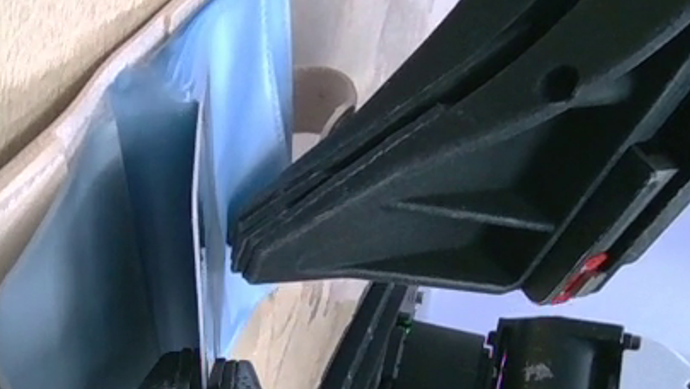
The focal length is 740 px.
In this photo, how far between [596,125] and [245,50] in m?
0.086

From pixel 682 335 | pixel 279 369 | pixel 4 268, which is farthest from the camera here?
pixel 682 335

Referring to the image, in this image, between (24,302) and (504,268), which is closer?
(24,302)

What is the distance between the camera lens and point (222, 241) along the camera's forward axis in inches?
6.65

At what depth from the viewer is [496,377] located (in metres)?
0.462

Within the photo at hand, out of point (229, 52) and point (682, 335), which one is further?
point (682, 335)

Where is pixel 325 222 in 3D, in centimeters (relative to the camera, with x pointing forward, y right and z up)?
(17.1, -0.5, -0.7)

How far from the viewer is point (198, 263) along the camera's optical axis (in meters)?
0.141

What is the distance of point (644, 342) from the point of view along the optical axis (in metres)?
0.459

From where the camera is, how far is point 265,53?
16.8 centimetres

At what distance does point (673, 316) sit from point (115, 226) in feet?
2.413

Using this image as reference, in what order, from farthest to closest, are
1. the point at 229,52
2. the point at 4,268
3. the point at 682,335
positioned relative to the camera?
the point at 682,335 → the point at 229,52 → the point at 4,268

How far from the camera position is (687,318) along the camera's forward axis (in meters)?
0.751

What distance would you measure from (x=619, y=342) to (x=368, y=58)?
0.252 m

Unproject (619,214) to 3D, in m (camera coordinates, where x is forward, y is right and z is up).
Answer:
(0.190, 0.066, -0.005)

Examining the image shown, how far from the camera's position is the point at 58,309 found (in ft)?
0.353

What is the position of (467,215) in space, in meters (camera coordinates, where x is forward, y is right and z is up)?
(0.188, 0.030, -0.006)

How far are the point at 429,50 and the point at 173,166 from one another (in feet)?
0.254

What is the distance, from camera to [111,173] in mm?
120

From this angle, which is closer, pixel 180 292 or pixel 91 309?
pixel 91 309

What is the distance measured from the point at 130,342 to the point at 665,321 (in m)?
0.728

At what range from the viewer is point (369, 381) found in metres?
0.440

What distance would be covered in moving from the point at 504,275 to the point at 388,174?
55 millimetres
